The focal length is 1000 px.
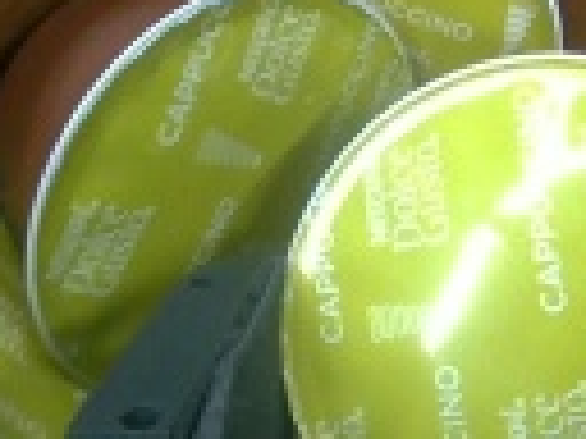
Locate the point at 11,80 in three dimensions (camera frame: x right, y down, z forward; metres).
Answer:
(-0.031, -0.015, 0.118)

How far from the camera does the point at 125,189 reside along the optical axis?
105 millimetres

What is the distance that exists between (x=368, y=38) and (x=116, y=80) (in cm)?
3.1

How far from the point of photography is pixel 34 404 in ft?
0.33

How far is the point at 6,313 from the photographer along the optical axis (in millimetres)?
107

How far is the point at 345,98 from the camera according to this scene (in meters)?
0.12

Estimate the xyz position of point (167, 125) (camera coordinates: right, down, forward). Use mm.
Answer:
(-12, -9, 105)

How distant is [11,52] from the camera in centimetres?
12.0

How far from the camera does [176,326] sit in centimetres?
8.1

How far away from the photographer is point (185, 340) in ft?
0.26

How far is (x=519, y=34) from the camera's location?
0.12 m

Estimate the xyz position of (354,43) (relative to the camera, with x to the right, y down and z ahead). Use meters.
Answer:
(0.008, -0.020, 0.115)

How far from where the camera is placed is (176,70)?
104 mm
